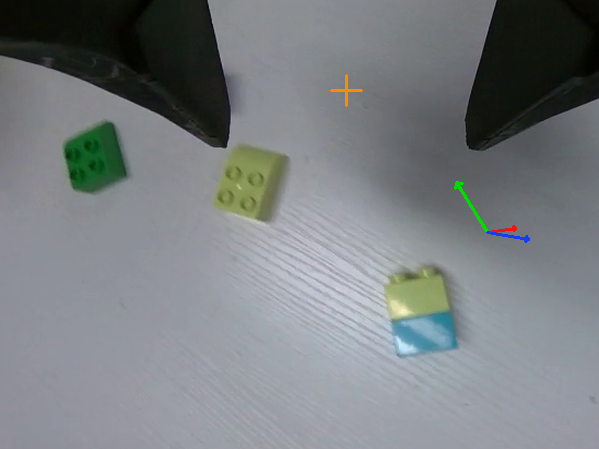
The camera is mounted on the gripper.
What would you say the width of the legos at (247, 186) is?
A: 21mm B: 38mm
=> B
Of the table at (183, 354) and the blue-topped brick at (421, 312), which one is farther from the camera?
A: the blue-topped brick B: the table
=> B
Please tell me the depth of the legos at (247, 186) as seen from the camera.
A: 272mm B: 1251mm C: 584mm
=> A
